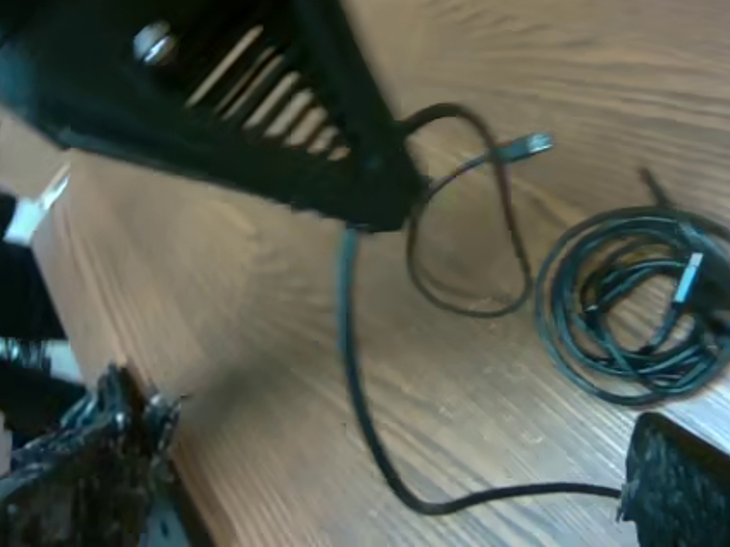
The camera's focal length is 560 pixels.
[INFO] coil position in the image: [658, 307]
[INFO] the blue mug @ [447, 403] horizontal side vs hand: not in view
